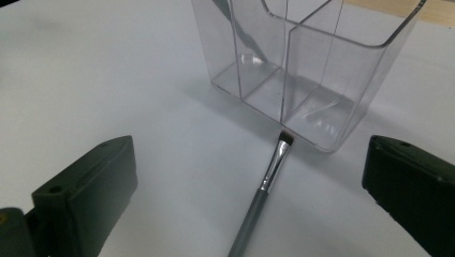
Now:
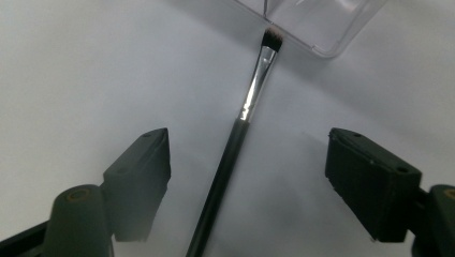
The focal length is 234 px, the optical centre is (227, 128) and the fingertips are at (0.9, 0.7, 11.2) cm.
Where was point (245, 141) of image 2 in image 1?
[264, 209]
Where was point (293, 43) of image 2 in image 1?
[301, 141]
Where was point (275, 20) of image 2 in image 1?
[288, 126]
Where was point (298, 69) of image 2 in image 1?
[306, 158]
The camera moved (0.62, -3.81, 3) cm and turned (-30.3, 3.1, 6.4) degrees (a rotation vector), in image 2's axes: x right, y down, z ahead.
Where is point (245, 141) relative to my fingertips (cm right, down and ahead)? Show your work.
In image 1: (264, 209)
Lens distortion: small
Without the rotation = (264, 209) rotated by (30.3, -3.1, -6.4) degrees = (251, 78)
Parallax in y = 78 − 141 = -63 px
Pixels from centre = 78 − 128 = -50 px
Depth = (focal length × move down − pixels from centre × move ahead) / parallax = (234 × (-3.81) − (-50) × 3) / (-63) = (-891.54 − (-150)) / (-63) = -741.54 / (-63) = 11.8 cm
Right of the camera = (x − centre x) × depth / focal length = (245 − 227) × 11.8 / 234 = 0.9 cm
Down from the camera = (y − centre y) × depth / focal length = (141 − 128) × 11.8 / 234 = 0.7 cm
From the fingertips = (right, down, depth) − fingertips = (0.9, 0.7, 11.8) − (0.9, 0.7, 11.2) = (0.0, 0.0, 0.6) cm
Between the fingers? maybe
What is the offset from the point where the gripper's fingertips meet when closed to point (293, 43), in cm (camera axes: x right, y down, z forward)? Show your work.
In image 1: (301, 141)
Lens distortion: small
Without the rotation = (301, 141) rotated by (30.3, -3.1, -6.4) degrees = (289, 0)
Parallax in y = 0 − 43 = -43 px
Pixels from centre = 0 − 128 = -128 px
Depth = (focal length × move down − pixels from centre × move ahead) / parallax = (234 × (-3.81) − (-128) × 3) / (-43) = (-891.54 − (-384)) / (-43) = -507.54 / (-43) = 11.8 cm
Right of the camera = (x − centre x) × depth / focal length = (293 − 227) × 11.8 / 234 = 3.3 cm
Down from the camera = (y − centre y) × depth / focal length = (43 − 128) × 11.8 / 234 = -4.3 cm
From the fingertips = (right, down, depth) − fingertips = (3.3, -4.3, 11.8) − (0.9, 0.7, 11.2) = (2.4, -5.0, 0.6) cm
Between the fingers? no
